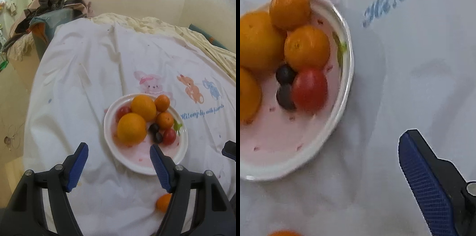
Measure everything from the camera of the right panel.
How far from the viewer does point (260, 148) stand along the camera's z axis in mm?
271

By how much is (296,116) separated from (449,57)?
0.151 m

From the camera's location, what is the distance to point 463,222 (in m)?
0.075

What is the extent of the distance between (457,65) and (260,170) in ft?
0.615

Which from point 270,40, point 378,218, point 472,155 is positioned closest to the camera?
point 472,155

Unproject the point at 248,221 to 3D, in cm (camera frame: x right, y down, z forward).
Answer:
(-10.8, 11.3, 26.0)

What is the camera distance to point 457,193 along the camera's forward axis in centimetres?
8.4

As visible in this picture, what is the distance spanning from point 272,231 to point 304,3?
0.727ft

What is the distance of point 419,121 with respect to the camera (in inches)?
7.70

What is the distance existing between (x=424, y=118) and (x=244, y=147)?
0.612ft

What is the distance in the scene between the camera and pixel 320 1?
24.7 cm

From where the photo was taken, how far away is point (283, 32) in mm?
262

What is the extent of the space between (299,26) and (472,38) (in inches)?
6.20

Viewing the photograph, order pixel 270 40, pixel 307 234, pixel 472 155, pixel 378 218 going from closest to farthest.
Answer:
pixel 472 155, pixel 378 218, pixel 307 234, pixel 270 40

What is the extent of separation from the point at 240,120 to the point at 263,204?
0.089 metres

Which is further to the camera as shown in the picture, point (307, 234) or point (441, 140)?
point (307, 234)

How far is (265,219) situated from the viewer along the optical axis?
0.830 feet

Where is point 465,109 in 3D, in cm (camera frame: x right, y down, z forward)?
(7.6, -0.3, 18.6)

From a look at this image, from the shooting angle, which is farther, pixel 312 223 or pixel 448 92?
pixel 312 223

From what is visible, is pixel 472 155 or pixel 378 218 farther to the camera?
pixel 378 218

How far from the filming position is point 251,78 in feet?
0.868

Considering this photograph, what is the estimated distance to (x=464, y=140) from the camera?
0.595ft

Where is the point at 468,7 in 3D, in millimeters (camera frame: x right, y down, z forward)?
(89, -81, 192)
